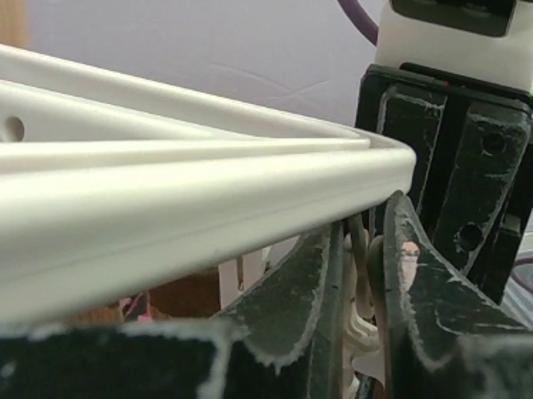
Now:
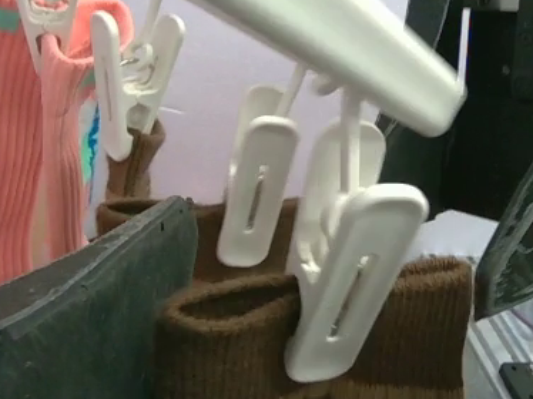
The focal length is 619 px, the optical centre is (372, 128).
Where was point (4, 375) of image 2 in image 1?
on the gripper
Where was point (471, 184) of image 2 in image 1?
hidden
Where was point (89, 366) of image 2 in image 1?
on the gripper
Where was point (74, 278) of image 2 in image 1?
on the gripper
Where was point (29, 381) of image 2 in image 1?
on the gripper
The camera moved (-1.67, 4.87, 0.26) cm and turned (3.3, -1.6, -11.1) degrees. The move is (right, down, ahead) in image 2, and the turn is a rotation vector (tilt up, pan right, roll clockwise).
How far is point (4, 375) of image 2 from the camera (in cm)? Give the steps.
In image 1: it moves with the camera, so can't triangulate
Depth ≈ 7.0 cm
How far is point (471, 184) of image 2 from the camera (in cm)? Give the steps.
In image 1: hidden, so can't triangulate
Depth ≈ 25.6 cm
